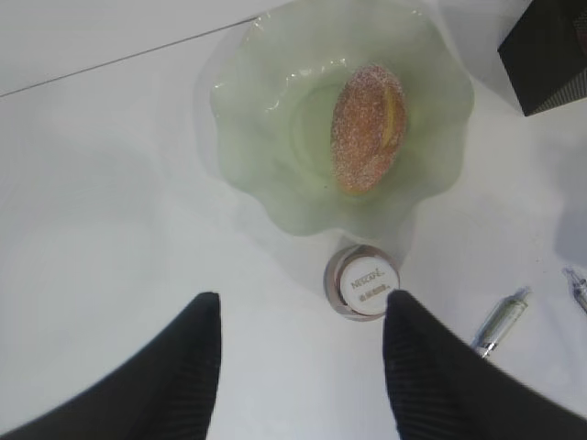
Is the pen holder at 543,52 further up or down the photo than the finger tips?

The pen holder at 543,52 is further up in the photo.

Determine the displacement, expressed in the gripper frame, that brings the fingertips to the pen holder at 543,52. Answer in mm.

It's 193 mm to the right, 56 mm up and 279 mm forward in the gripper's frame.

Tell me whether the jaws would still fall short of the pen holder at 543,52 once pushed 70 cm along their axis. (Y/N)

N

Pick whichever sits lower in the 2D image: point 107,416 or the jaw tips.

Point 107,416 is lower in the 2D image.

